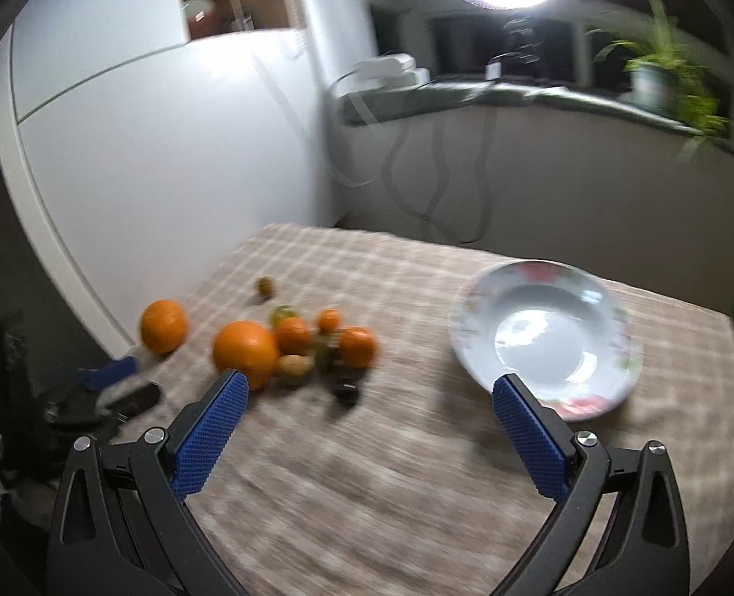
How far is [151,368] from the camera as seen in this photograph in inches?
11.94

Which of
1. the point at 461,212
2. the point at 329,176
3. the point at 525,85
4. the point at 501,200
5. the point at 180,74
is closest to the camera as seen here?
the point at 180,74

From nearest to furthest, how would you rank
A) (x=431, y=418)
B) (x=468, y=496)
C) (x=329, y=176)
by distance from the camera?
(x=468, y=496), (x=431, y=418), (x=329, y=176)

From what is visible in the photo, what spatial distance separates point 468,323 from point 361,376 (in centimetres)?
10.6

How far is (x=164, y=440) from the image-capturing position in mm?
61

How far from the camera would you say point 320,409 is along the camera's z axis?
241 mm

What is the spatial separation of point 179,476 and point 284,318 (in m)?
0.26

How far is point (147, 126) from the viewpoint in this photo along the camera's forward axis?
29.3 centimetres

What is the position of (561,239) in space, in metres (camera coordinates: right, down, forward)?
(0.425, -0.123, 0.538)

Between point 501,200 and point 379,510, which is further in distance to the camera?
point 501,200

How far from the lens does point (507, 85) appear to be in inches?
16.28

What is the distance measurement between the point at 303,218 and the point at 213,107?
0.34 metres

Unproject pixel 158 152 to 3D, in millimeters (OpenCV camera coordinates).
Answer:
(-318, -218, 328)

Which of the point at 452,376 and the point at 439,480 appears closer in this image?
the point at 439,480

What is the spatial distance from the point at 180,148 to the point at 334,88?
16.27 inches

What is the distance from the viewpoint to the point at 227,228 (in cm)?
49.0

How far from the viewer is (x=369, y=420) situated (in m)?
0.23

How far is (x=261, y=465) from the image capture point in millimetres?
205

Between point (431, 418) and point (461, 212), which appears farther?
point (461, 212)

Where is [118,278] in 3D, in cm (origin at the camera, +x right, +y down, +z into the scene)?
(-36.8, -2.6, 32.3)

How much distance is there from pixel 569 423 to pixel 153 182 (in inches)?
22.79

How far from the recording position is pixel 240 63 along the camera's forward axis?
0.38 m

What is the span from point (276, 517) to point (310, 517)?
0.03 m
